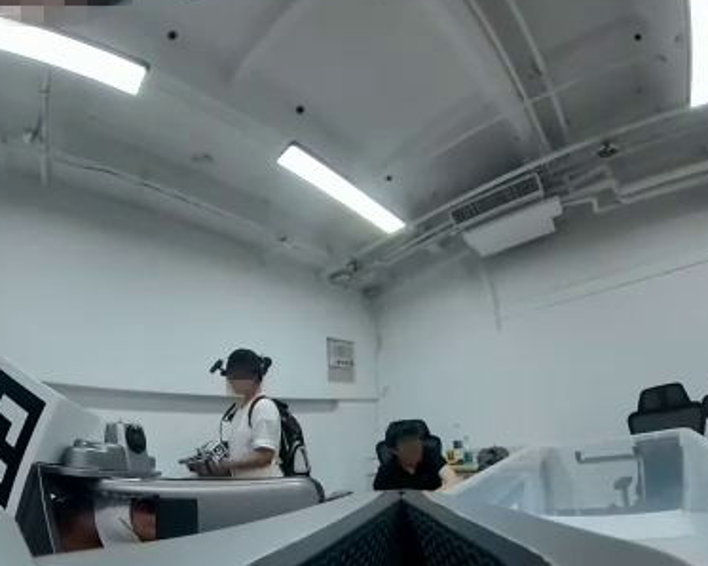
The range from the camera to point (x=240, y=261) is 3.0 m.
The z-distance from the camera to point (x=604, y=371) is 1.9 m.
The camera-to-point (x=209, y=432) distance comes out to 2.2 m.
